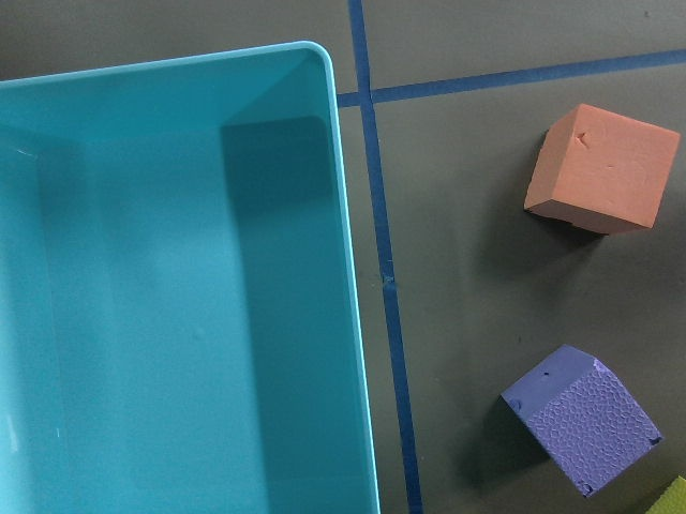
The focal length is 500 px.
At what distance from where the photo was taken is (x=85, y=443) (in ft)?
1.218

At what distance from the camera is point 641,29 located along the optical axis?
1.162ft

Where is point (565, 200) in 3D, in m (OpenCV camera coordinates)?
(0.134, -0.036, 0.301)

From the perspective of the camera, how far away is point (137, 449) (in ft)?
1.214

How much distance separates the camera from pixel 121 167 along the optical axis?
36.8cm

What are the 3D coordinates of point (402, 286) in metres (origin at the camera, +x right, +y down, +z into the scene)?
(0.043, 0.019, 0.362)

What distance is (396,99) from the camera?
362 millimetres

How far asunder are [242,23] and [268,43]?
0.96 inches

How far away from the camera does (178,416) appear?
36.8cm

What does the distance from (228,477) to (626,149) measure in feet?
1.141

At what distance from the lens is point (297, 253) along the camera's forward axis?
0.364 metres

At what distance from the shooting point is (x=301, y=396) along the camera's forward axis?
36.5 centimetres

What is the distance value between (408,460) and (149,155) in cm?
29.4

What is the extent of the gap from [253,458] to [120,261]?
0.176 metres

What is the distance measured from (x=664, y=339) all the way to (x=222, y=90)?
1.139 ft

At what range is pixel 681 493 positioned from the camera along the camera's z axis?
0.344 meters

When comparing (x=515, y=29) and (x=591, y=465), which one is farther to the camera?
(x=515, y=29)

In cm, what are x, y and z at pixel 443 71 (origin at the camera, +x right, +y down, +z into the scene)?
(7.2, -13.6, 36.0)

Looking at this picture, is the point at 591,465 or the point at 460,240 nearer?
the point at 591,465

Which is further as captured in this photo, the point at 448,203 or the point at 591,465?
the point at 448,203

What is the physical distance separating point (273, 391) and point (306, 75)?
219 millimetres
